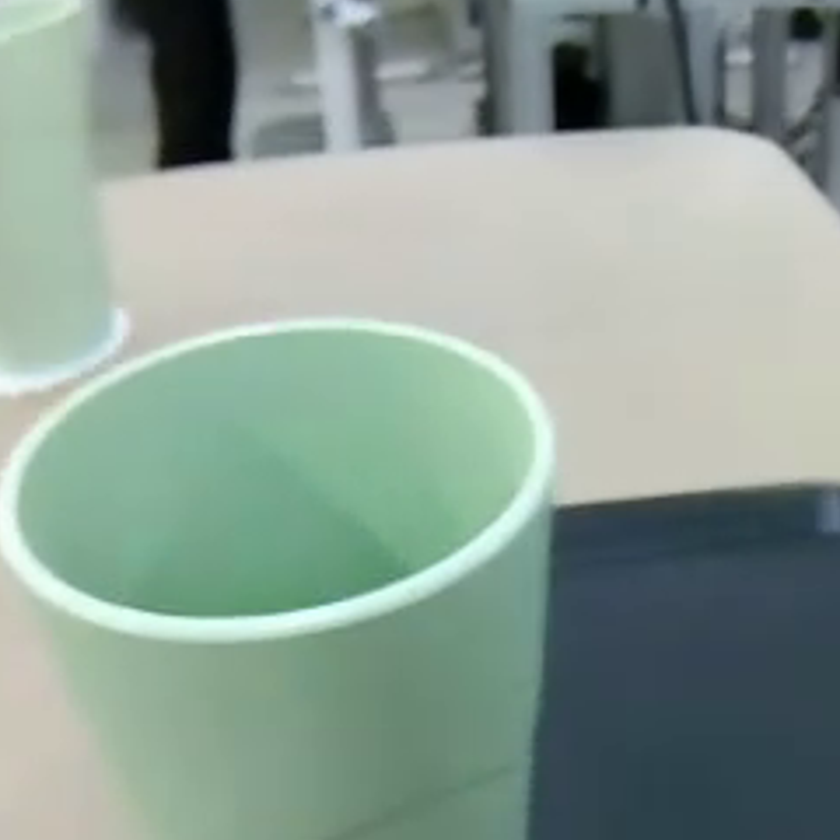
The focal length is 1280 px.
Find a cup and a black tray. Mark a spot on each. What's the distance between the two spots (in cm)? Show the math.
Cup: pixel (278, 533), depth: about 24.4 cm
Black tray: pixel (820, 743), depth: about 35.4 cm
Offset in the image plane: about 14.5 cm
Depth offset = 35.4 - 24.4 = 11.0 cm
Straight-line distance = sqrt(offset in the image plane^2 + depth offset^2) = sqrt(14.5^2 + 11.0^2) = 18.2 cm
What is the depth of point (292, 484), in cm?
23.9
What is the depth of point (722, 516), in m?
0.428
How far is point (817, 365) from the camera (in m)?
0.526
